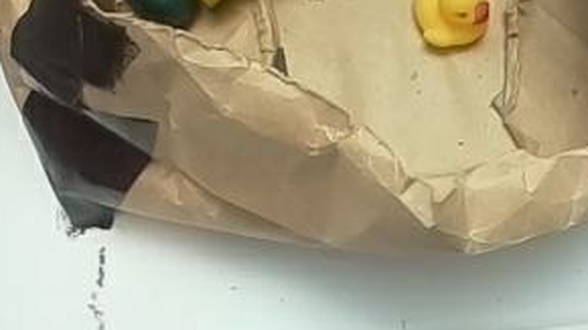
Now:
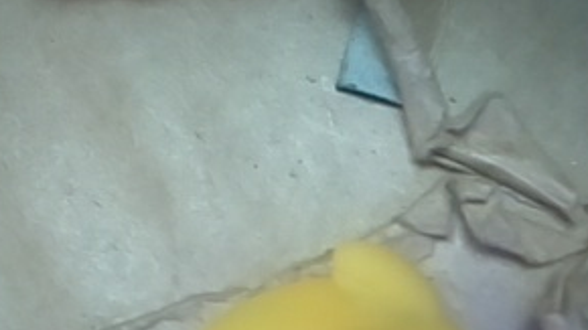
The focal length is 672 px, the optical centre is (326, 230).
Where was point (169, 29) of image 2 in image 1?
out of view
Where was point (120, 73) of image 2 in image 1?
out of view
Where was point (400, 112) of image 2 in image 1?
out of view
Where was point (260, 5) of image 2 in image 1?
out of view
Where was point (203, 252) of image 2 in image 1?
out of view
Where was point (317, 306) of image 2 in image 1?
out of view
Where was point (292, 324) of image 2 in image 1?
out of view
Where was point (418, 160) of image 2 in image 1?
out of view
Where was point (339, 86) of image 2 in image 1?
out of view
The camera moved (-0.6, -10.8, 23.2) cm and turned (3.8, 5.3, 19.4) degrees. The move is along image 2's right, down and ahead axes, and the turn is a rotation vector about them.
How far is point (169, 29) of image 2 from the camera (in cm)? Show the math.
In image 1: out of view, so can't triangulate
Depth by eye ≈ 8.8 cm
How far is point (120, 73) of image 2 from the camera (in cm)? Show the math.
In image 1: out of view, so can't triangulate
Depth by eye ≈ 8.8 cm
